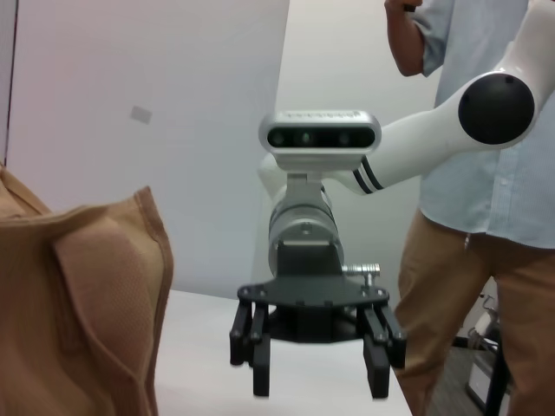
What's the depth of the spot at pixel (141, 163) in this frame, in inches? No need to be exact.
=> about 32 inches
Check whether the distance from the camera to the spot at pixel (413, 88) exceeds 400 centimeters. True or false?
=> false
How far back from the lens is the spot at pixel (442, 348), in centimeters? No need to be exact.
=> about 109 centimeters
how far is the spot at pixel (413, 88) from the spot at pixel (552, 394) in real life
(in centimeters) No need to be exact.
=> about 121 centimeters
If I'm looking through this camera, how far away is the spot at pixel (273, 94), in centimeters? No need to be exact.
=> about 81 centimeters
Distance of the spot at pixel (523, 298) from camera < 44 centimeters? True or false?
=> false
